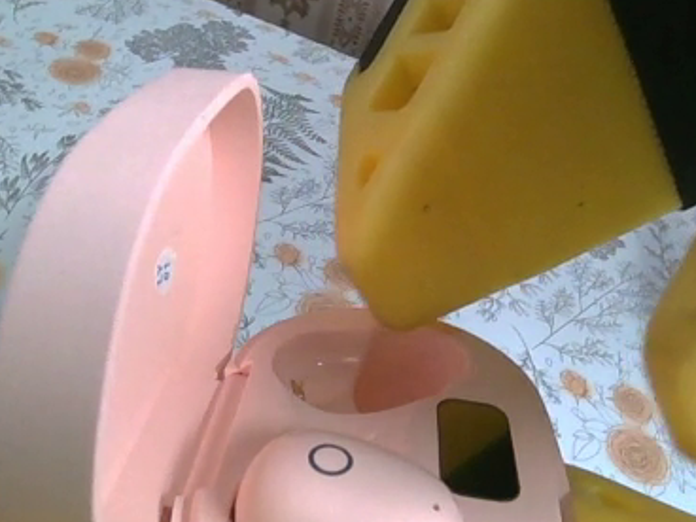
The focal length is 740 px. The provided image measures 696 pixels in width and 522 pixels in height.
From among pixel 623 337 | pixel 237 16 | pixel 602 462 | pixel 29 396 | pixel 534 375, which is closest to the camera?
pixel 29 396

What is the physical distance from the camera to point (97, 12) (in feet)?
2.21

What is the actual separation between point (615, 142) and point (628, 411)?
39.2 centimetres

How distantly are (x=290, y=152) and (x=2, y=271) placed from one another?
9.39 inches

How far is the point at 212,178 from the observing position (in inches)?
3.55

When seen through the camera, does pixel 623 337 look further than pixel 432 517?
Yes

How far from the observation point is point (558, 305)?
0.52m

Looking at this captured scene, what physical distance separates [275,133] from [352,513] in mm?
548

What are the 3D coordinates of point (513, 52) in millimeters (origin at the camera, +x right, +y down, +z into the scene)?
(22, -28, 96)

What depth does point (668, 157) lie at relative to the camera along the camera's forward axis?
116 mm

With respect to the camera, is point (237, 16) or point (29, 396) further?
point (237, 16)

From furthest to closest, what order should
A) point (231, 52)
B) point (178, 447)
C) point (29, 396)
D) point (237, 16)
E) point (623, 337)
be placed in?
point (237, 16) > point (231, 52) > point (623, 337) > point (178, 447) > point (29, 396)

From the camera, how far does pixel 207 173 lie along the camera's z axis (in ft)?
0.29

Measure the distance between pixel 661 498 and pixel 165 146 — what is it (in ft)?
1.40

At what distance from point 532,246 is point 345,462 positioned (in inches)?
1.90

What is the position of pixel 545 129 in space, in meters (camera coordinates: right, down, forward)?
(0.027, -0.018, 0.101)

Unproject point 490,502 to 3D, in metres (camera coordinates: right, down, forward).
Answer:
(0.014, 0.024, 0.073)

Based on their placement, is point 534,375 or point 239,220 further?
point 534,375

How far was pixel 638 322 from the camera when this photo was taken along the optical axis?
0.53 meters

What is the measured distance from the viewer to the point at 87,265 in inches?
1.91

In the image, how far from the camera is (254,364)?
3.56 inches

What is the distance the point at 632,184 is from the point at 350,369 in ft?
0.17

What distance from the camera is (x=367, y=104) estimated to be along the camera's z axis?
4.08 inches
